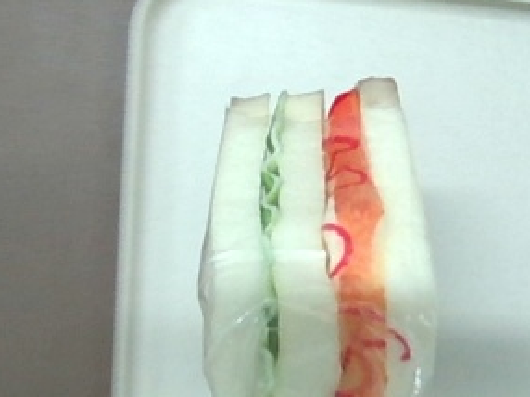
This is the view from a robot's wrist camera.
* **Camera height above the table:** 13 inches
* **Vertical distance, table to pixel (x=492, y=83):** 0 inches
